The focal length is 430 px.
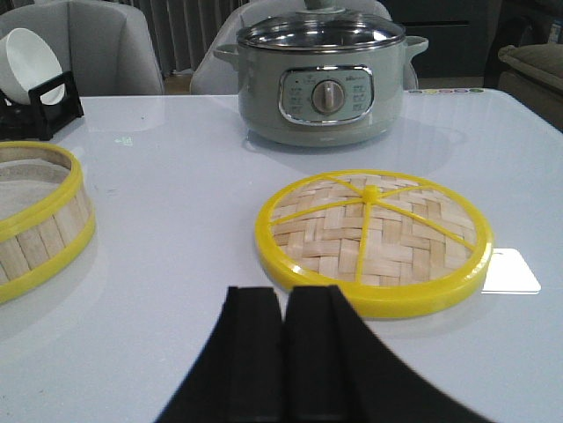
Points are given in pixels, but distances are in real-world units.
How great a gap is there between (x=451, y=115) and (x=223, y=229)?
464 mm

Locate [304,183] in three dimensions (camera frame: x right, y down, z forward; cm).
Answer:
(3.0, -2.0, 48.6)

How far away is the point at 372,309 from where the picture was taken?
1.085 ft

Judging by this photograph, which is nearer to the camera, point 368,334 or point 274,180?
point 368,334

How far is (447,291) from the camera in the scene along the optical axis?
13.14 inches

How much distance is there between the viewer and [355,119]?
0.563 meters

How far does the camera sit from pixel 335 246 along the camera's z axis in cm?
36.8

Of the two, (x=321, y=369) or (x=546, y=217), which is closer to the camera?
(x=321, y=369)

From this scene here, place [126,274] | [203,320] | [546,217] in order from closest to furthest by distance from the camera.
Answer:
[203,320]
[126,274]
[546,217]

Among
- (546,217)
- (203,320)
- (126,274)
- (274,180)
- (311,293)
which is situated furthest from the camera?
(274,180)

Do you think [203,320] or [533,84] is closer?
[203,320]

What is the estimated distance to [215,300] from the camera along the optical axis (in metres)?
0.360

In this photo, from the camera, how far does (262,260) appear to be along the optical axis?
388 millimetres

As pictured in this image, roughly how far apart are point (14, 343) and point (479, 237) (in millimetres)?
388

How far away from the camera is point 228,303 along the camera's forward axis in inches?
4.18

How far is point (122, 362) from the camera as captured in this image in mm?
310

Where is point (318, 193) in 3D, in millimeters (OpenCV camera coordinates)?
(41, -8, 442)

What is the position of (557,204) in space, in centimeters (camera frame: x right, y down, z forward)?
(30.1, 0.4, 47.1)

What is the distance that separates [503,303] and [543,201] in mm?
190

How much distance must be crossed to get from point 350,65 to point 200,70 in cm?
46.3

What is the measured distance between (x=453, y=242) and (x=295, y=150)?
0.962ft

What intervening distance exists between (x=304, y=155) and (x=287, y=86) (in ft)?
0.328

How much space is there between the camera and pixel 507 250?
406 mm
